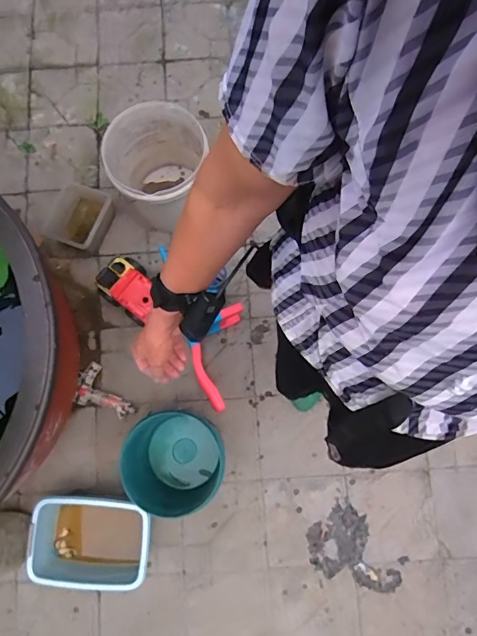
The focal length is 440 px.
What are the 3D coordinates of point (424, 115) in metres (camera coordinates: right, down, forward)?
(0.086, -0.093, 0.203)

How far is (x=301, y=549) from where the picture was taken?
4.084 ft

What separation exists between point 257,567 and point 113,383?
0.68 metres

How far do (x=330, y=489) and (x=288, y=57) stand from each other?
4.077ft

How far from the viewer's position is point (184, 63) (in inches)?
60.57

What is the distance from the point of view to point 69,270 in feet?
4.62

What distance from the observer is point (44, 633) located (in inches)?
48.24

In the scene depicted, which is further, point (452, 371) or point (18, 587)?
point (18, 587)

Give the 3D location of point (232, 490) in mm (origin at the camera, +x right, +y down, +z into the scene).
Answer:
(-18, 506, 1287)

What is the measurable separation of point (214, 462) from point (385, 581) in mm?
569

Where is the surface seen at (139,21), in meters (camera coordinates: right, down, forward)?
(-0.352, -1.054, 1.562)

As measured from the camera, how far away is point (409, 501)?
4.087 feet

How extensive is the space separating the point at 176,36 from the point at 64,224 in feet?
2.58

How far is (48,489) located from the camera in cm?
129.2

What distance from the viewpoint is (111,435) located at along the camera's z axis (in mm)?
1341

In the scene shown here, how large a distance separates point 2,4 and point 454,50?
6.202 feet

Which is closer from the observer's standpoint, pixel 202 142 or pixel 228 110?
pixel 228 110

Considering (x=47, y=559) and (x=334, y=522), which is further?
(x=334, y=522)

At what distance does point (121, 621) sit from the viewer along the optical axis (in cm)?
122.8

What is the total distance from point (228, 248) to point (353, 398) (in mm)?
226

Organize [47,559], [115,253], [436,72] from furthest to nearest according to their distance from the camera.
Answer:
[115,253] → [47,559] → [436,72]

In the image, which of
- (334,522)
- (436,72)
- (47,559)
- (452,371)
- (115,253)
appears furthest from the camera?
(115,253)

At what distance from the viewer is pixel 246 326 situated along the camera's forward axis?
136.6cm
